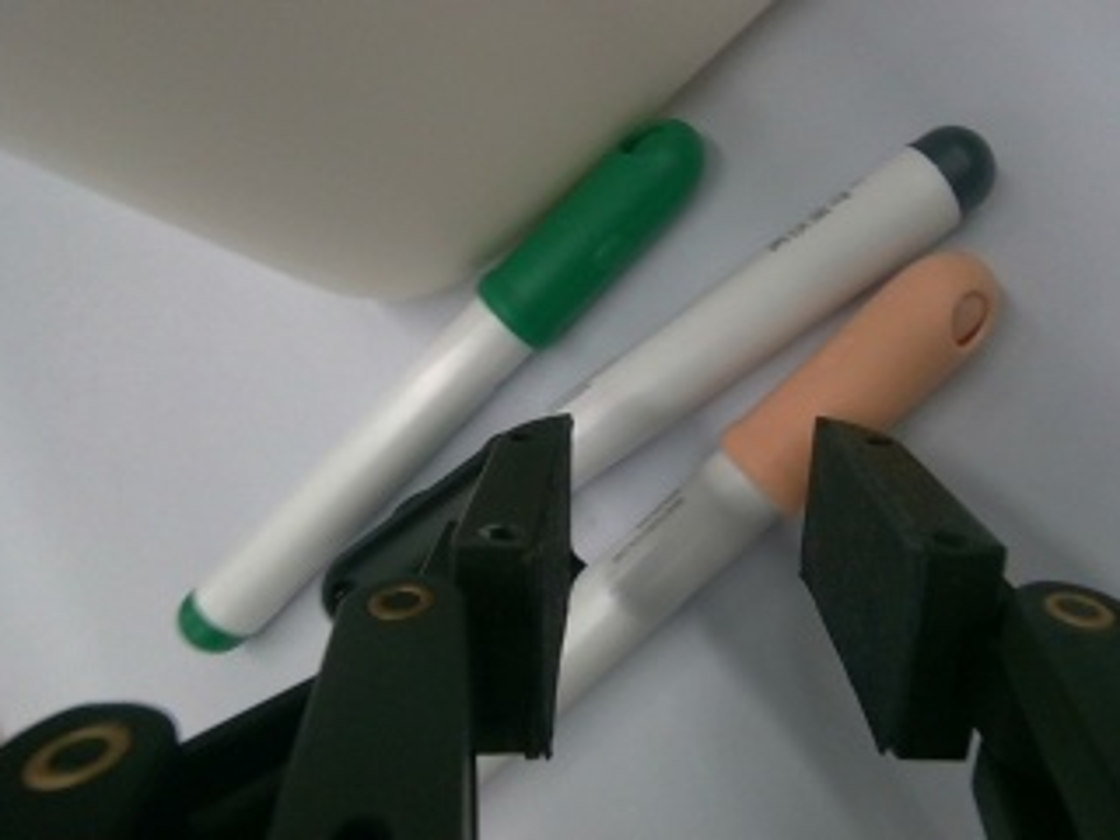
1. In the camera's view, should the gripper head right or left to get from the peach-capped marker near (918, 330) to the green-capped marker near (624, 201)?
Left
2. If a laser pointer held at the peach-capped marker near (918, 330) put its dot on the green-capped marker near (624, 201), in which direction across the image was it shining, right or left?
Left
